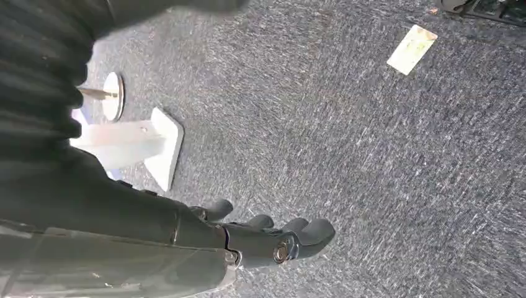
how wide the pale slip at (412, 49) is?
about 56 millimeters

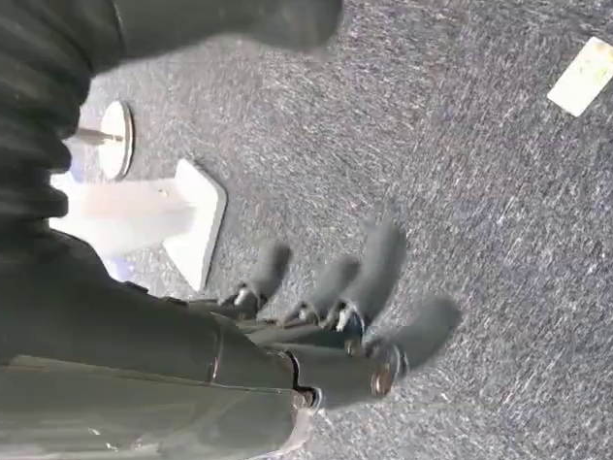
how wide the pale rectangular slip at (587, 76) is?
about 56 millimeters

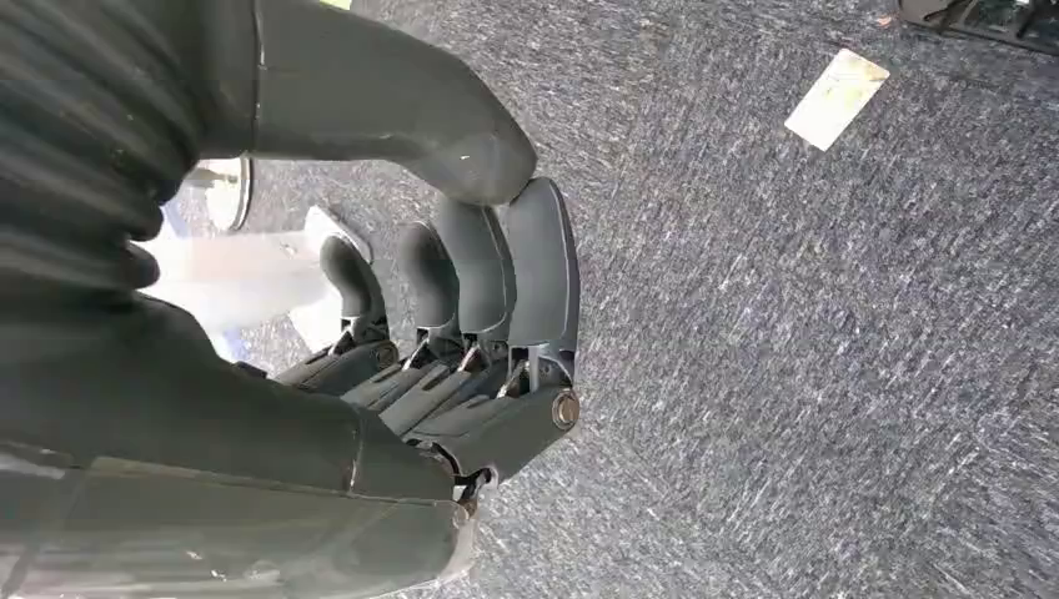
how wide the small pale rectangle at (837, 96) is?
about 54 millimeters

